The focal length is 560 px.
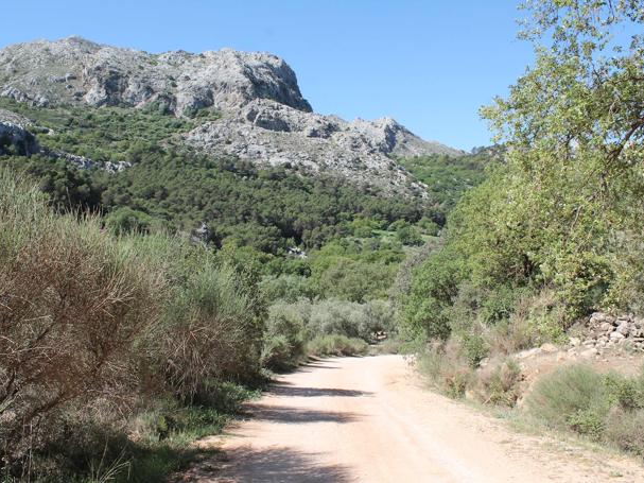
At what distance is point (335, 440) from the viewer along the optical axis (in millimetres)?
10819

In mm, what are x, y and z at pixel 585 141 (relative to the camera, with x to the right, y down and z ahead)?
(4010, -1519, 8434)

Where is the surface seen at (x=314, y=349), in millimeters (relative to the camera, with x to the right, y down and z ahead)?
(-537, 7878, 40410)

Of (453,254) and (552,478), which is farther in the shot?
(453,254)

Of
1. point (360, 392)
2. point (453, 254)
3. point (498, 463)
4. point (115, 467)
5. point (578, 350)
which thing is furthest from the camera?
point (453, 254)

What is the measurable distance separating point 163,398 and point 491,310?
526 inches

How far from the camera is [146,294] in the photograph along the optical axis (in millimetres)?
8072

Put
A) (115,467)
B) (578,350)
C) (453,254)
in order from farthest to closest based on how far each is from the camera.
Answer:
(453,254) → (578,350) → (115,467)

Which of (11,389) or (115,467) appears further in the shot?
(115,467)

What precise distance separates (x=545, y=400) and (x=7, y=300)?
11.5 metres

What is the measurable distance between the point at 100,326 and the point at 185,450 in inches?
132

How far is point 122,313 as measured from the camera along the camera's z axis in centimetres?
751

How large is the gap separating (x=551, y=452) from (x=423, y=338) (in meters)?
14.2

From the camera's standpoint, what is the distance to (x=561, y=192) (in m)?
8.97

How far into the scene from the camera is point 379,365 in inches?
1296

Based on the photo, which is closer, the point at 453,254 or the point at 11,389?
the point at 11,389

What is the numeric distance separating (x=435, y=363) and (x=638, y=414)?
11409 millimetres

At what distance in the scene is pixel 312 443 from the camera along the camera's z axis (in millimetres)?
10478

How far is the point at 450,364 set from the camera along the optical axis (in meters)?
20.2

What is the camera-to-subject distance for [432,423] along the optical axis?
13.1 meters

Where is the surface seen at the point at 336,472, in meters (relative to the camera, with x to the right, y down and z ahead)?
(0.22, 3.43, 8.23)

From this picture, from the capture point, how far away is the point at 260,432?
1170 cm

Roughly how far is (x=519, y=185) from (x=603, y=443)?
542 centimetres
